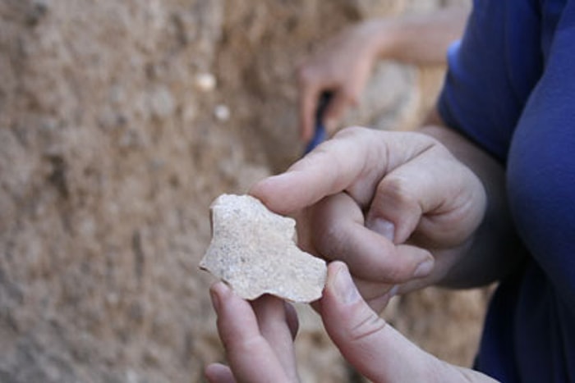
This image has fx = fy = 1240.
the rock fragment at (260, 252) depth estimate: 0.564 m
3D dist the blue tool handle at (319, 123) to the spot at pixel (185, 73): 0.160 m
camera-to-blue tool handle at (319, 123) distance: 1.075 m
